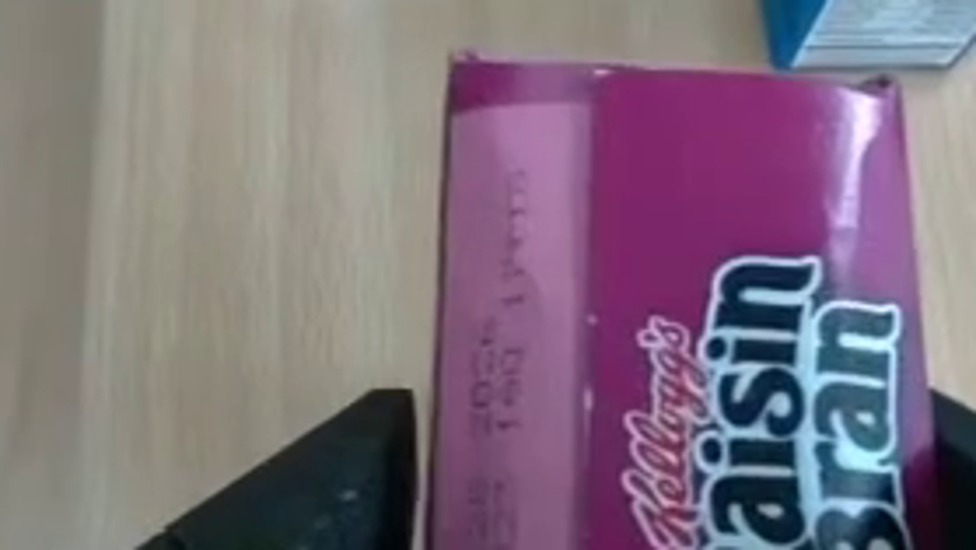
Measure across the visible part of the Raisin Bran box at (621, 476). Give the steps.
Physical size ≈ 3.9 cm
Edge pixels: (432, 476), (935, 476)
Size in the image = 935 - 432 = 503 px
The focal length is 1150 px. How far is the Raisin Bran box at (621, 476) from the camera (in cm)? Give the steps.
Depth = focal length * physical size / size in the image = 1150 * 3.9 / 503 = 8.9 cm
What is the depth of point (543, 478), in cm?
8.7
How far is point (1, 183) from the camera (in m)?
0.265
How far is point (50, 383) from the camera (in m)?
0.250
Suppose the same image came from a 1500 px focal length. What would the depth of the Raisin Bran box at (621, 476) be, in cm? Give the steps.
Depth = focal length * physical size / size in the image = 1500 * 3.9 / 503 = 11.6 cm
